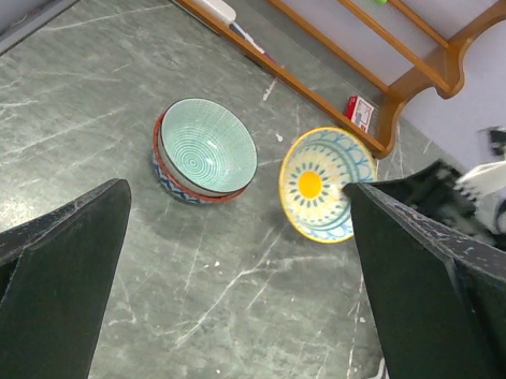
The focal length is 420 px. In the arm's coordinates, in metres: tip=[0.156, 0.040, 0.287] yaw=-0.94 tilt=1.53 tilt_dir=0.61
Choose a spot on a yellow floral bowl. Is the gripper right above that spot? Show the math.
Yellow floral bowl: pixel (321, 184)
Where the gripper would land: (59, 338)
Error right in the picture ≈ 0.241 m
Error up in the picture ≈ 0.193 m
Picture right, in the arm's axes = (cos(yaw), sin(yaw)) = (cos(-0.94), sin(-0.94)) = (0.590, -0.808)
Picture up, in the arm's axes = (-sin(yaw), cos(yaw)) = (0.808, 0.590)
Move = error right · picture right + error up · picture up = 0.241 · (0.590, -0.808) + 0.193 · (0.808, 0.590) = (0.298, -0.081) m
Goal = tip + move = (0.156, 0.040) + (0.298, -0.081) = (0.454, -0.041) m
Distance to move = √(0.298² + (-0.081)²) = 0.309 m
Lined up (within 0.02 m)? 0.309 ≥ 0.02, so no
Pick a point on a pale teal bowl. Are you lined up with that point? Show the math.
Pale teal bowl: pixel (206, 148)
Where the gripper would land: (59, 338)
Error right in the picture ≈ 0.093 m
Error up in the picture ≈ 0.197 m
Picture right, in the arm's axes = (cos(yaw), sin(yaw)) = (cos(-0.94), sin(-0.94)) = (0.590, -0.808)
Picture up, in the arm's axes = (-sin(yaw), cos(yaw)) = (0.808, 0.590)
Move = error right · picture right + error up · picture up = 0.093 · (0.590, -0.808) + 0.197 · (0.808, 0.590) = (0.214, 0.041) m
Goal = tip + move = (0.156, 0.040) + (0.214, 0.041) = (0.370, 0.081) m
Distance to move = √(0.214² + 0.041²) = 0.218 m
Lined up (within 0.02 m)? 0.218 ≥ 0.02, so no
